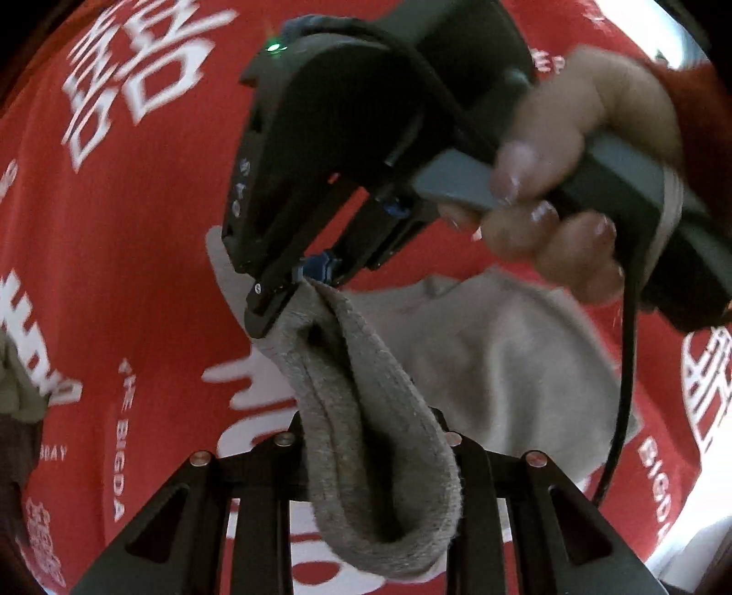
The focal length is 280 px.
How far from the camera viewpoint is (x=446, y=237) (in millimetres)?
326

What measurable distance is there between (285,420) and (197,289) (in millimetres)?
183

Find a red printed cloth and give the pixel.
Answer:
(137, 275)

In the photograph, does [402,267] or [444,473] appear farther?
[402,267]

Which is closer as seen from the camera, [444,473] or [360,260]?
[444,473]

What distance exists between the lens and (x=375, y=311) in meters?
0.314

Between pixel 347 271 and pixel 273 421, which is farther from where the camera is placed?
pixel 273 421

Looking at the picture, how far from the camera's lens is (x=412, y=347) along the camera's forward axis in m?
0.264

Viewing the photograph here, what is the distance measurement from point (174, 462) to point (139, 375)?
17.2 cm

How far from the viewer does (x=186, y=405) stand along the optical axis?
0.282m

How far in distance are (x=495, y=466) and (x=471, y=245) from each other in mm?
318

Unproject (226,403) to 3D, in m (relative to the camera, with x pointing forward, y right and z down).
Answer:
(0.280, -0.162, 0.106)

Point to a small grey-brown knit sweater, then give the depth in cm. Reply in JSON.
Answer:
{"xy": [503, 366], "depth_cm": 21.8}

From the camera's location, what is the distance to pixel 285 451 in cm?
7.7

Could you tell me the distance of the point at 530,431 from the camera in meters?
0.171

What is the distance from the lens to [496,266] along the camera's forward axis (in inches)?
13.07

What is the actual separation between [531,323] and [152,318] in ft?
1.449

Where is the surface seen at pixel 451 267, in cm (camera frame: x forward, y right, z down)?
(35.9, 11.0, -5.7)

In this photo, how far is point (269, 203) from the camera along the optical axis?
7.1 cm
